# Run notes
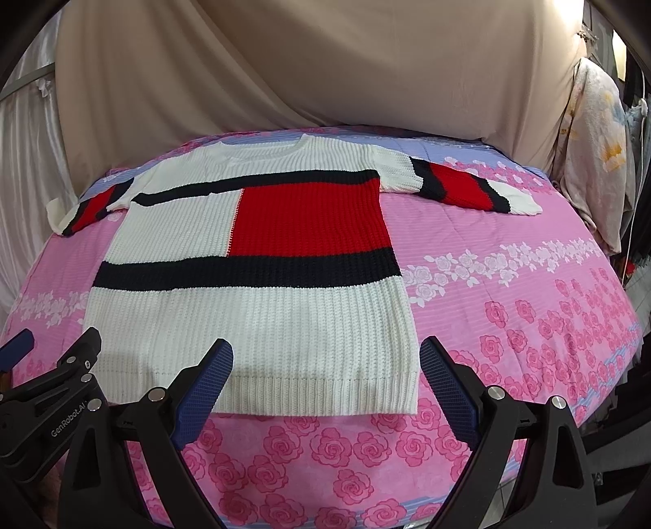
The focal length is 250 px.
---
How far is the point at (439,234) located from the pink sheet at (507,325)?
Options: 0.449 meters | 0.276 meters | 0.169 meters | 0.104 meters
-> 0.169 meters
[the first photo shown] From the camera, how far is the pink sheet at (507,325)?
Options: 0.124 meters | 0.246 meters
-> 0.246 meters
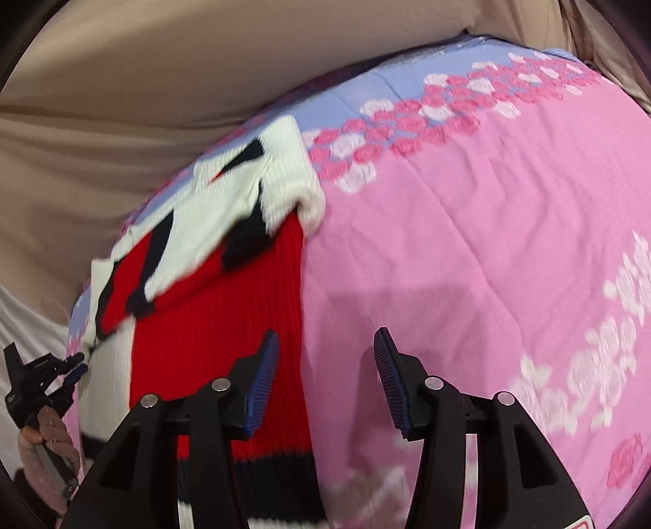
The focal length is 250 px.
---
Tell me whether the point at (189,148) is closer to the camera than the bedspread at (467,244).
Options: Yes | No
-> No
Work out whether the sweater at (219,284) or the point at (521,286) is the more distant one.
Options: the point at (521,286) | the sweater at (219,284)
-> the sweater at (219,284)
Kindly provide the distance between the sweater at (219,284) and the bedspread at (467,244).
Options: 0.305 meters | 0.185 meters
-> 0.185 meters
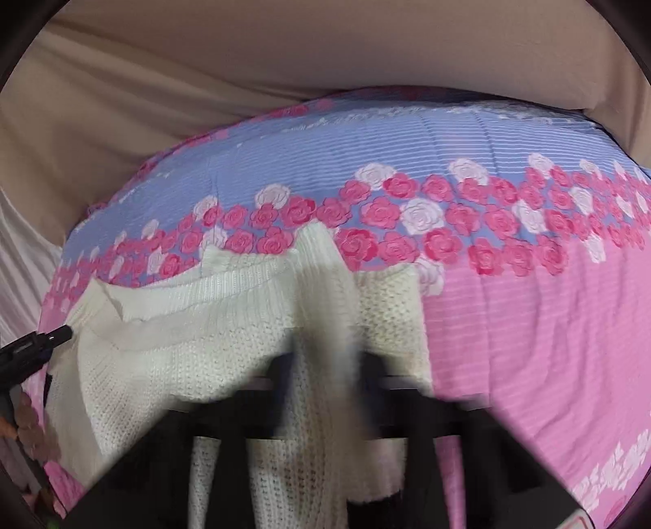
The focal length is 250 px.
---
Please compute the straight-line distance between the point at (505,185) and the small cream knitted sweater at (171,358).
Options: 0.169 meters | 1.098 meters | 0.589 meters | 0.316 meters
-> 0.316 meters
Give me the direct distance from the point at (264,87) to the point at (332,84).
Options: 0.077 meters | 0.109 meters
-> 0.109 meters
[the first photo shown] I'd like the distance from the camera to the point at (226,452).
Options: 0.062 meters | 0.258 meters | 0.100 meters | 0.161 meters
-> 0.161 meters
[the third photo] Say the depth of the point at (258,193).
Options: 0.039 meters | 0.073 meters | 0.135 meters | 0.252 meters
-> 0.252 meters
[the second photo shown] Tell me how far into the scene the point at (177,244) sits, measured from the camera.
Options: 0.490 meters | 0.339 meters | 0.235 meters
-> 0.235 meters
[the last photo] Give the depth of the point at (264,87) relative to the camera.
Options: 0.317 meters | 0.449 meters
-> 0.317 meters
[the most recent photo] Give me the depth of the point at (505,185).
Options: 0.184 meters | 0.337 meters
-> 0.184 meters
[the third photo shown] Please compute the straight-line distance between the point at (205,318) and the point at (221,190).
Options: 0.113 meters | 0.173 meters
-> 0.173 meters
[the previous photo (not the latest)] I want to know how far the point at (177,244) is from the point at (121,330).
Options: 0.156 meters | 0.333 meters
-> 0.156 meters
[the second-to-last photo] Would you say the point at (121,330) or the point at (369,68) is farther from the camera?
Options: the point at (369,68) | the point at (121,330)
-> the point at (369,68)
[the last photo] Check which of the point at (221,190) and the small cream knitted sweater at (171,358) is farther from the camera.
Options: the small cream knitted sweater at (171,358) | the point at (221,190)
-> the point at (221,190)
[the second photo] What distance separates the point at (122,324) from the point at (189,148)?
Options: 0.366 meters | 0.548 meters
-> 0.366 meters
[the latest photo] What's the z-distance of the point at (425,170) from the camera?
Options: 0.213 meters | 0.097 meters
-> 0.213 meters
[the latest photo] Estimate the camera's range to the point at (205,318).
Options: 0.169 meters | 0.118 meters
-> 0.169 meters
